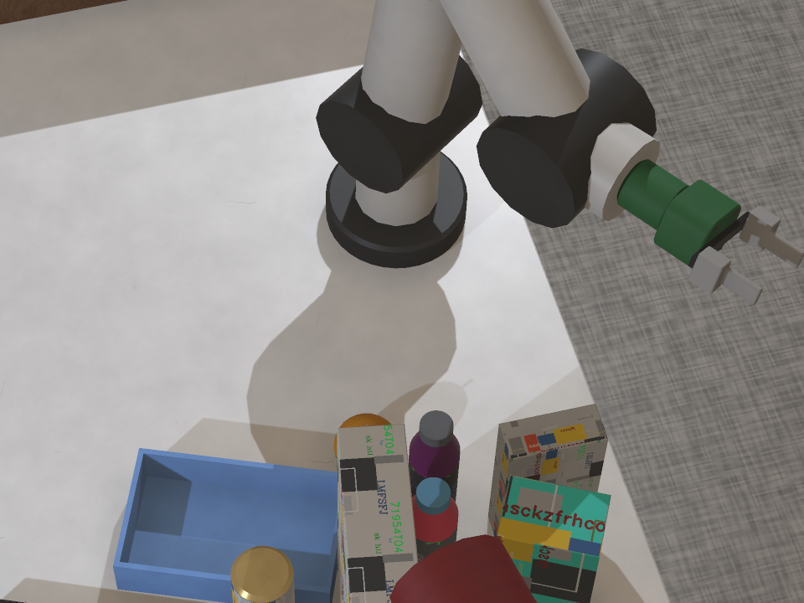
Q: What's the depth to the tray located at column 222, row 520, in centimeters? A rough figure will do. Don't use digits.
A: two hundred one centimetres
Q: Depth-wise, point column 635, row 487 or the box located at column 554, row 538: which comes first?
A: the box located at column 554, row 538
Q: Find the distance between the bottle located at column 435, row 451 and the camera. In centimeters, please. A rough figure will do. Don't use digits.
A: one hundred ninety-two centimetres
Q: Say the depth of point column 727, row 264. In centimeters, please. A rough figure will do. Don't use digits.
A: one hundred eighty centimetres
Q: Guess how far point column 167, row 461 is from the lens. In centimeters, please. A rough figure will do. Don't use digits.
A: two hundred centimetres
Q: Point column 7, row 152 closer than 93 centimetres to the lens? (Y/N)
A: N
